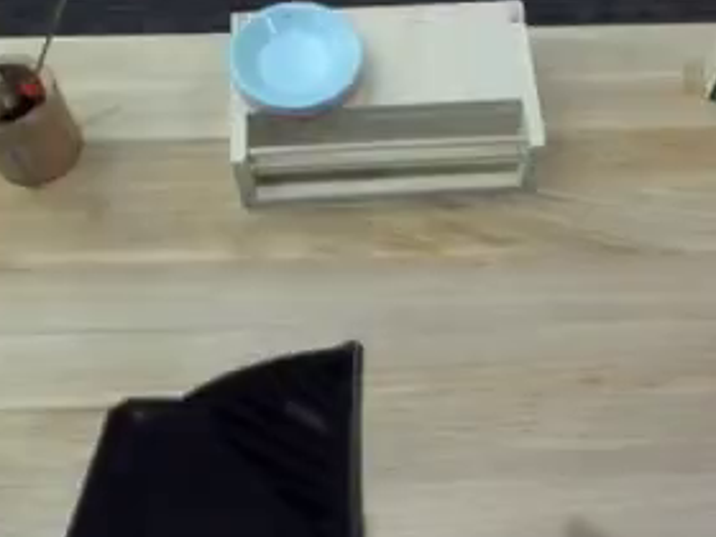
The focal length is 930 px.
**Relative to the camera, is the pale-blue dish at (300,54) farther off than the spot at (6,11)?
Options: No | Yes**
No

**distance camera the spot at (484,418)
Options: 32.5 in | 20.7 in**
20.7 in

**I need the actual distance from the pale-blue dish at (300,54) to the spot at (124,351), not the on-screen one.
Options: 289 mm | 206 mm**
206 mm

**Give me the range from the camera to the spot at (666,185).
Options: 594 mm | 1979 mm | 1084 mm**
594 mm

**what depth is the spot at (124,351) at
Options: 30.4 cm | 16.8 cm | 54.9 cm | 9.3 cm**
54.9 cm

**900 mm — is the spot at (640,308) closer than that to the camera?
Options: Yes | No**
Yes

